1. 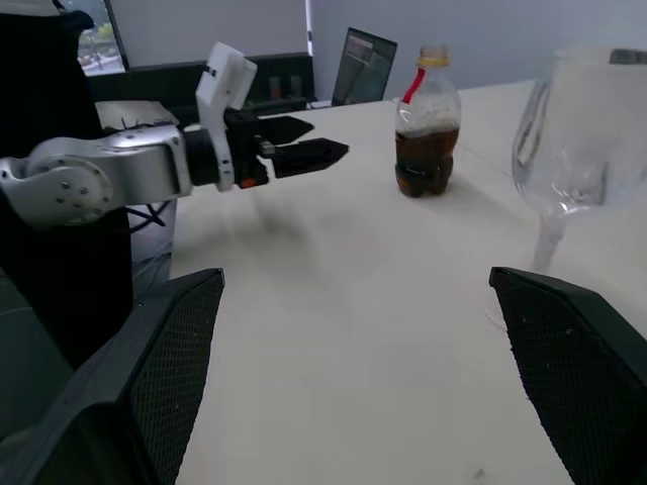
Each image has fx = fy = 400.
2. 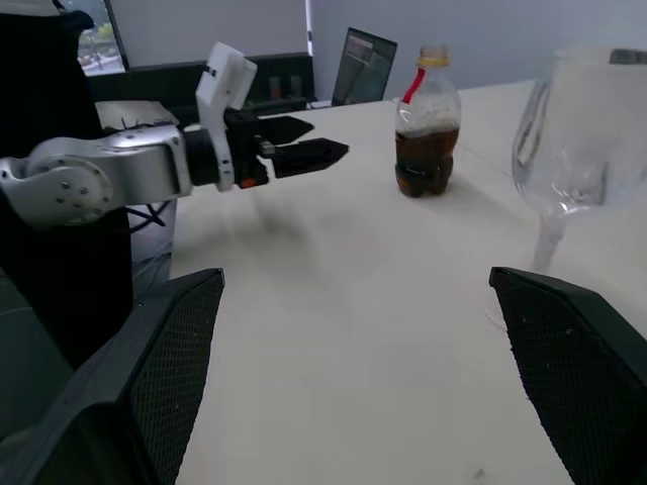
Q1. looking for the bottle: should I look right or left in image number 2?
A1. Right.

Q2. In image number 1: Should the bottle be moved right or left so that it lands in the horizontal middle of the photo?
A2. Left.

